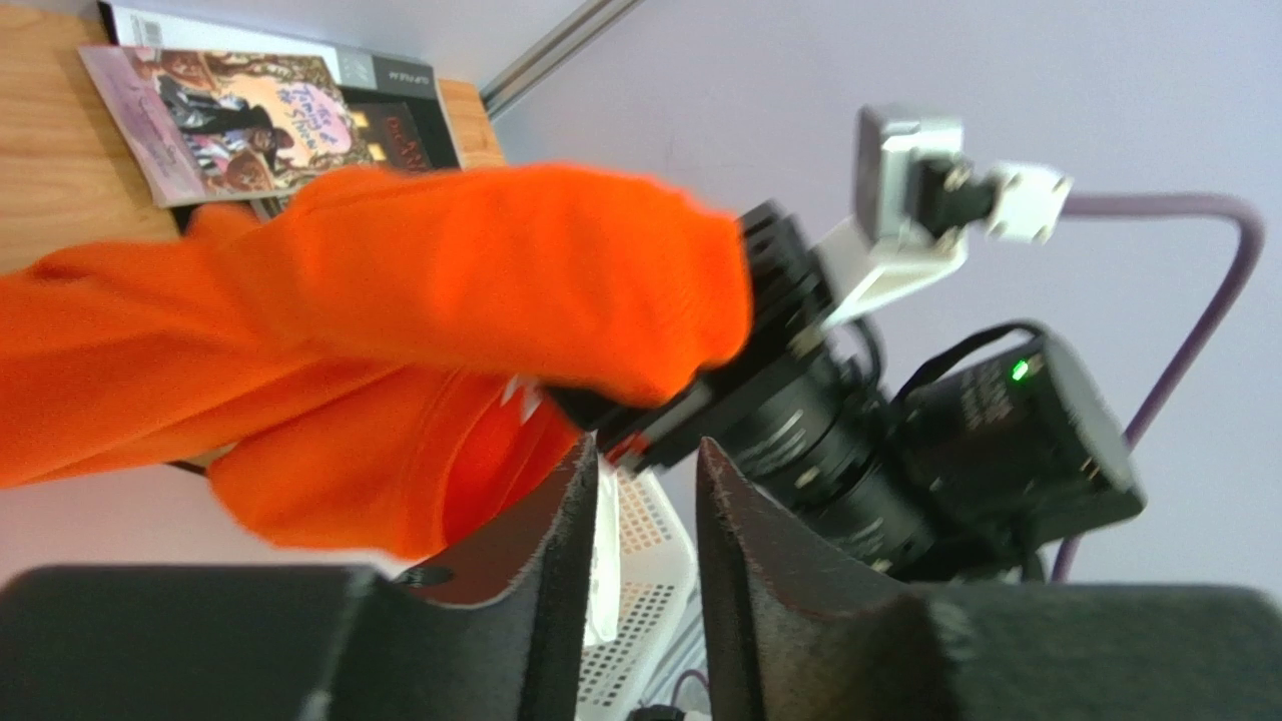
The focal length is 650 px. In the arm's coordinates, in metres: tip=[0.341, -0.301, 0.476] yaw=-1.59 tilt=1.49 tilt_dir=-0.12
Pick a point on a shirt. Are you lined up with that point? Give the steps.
Shirt: at (452, 285)
Spot straight below the gripper: (102, 645)
Gap right in the picture ≈ -0.030 m (as if seen from straight overhead; perspective puts the point's pixel right of the landing spot)
Gap up in the picture ≈ 0.055 m
Picture right, in the arm's axes = (cos(yaw), sin(yaw)) = (cos(-1.59), sin(-1.59)) = (-0.019, -1.000)
Picture up, in the arm's axes = (-sin(yaw), cos(yaw)) = (1.000, -0.019)
Move = gap right × picture right + gap up × picture up = -0.030 × (-0.019, -1.000) + 0.055 × (1.000, -0.019) = (0.056, 0.029) m
New position = tip + move = (0.341, -0.301) + (0.056, 0.029) = (0.397, -0.272) m
Length of the move = √(0.056² + 0.029²) = 0.063 m
Lined up (within 0.02 m)? 0.063 ≥ 0.02, so no
